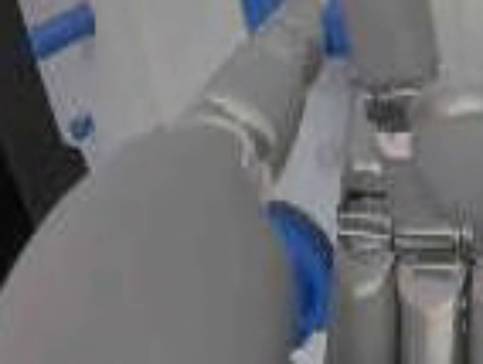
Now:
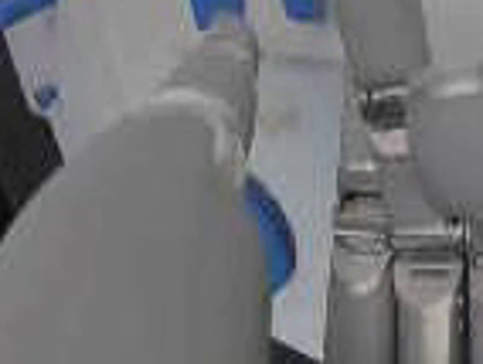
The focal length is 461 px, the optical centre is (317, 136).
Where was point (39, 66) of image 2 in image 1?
[74, 97]
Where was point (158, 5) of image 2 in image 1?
[206, 36]
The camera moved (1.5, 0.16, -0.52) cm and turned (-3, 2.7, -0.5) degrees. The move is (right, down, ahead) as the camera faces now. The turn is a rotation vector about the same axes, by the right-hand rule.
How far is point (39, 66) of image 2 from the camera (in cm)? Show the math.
Match in image 1: (74, 97)
Lens distortion: too large to triangulate
Estimated depth: about 29.9 cm
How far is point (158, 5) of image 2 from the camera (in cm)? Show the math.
Match in image 1: (206, 36)
Lens distortion: too large to triangulate
Estimated depth: about 20.6 cm
